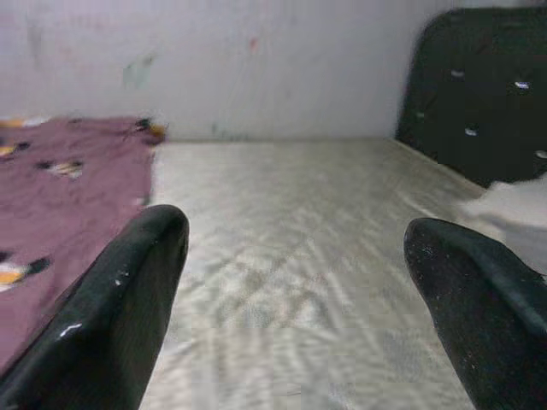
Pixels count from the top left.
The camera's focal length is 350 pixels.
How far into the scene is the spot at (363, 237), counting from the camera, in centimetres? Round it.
The spot at (363, 237) appears at a camera distance of 86 cm.
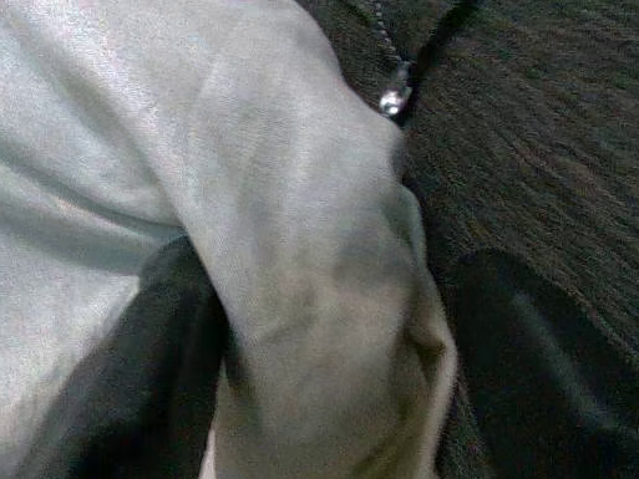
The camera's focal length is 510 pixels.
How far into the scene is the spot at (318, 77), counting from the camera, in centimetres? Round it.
The spot at (318, 77) appears at a camera distance of 11 cm.
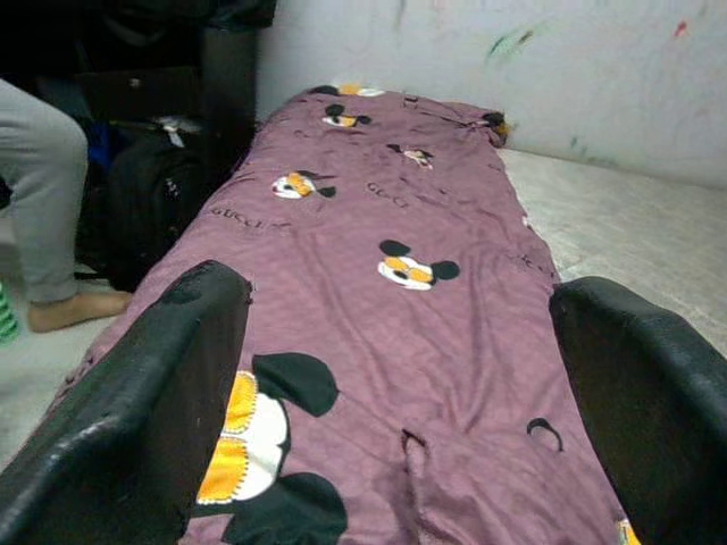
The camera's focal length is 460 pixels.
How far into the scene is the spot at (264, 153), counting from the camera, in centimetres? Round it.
The spot at (264, 153) appears at a camera distance of 100 cm.
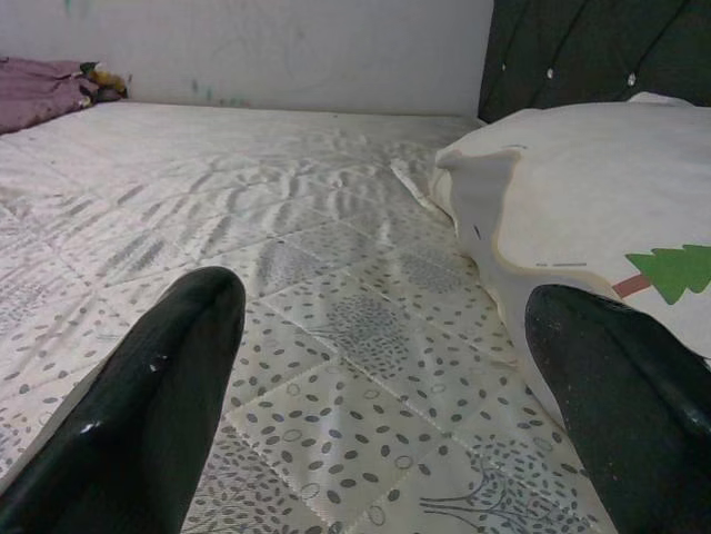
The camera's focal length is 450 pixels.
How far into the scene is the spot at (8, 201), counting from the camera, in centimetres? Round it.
The spot at (8, 201) appears at a camera distance of 59 cm.
